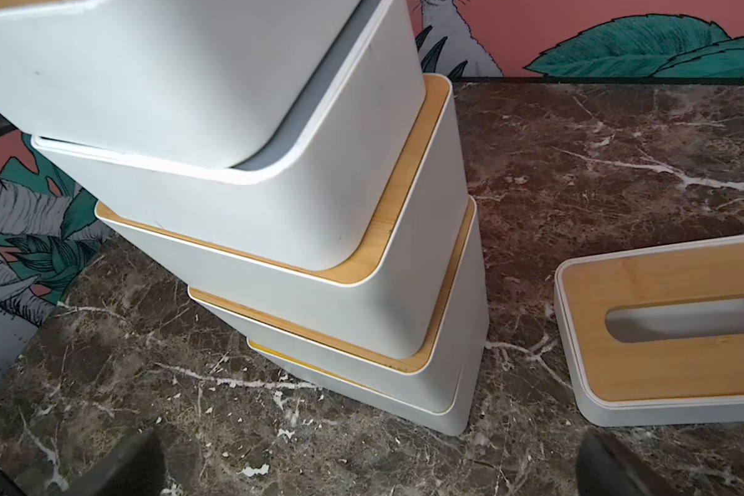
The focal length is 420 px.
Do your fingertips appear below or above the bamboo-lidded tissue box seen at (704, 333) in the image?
below
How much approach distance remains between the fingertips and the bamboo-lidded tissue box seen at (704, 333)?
0.206 meters
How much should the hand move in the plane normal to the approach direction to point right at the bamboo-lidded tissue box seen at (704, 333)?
0.276 meters right, 0.145 meters down
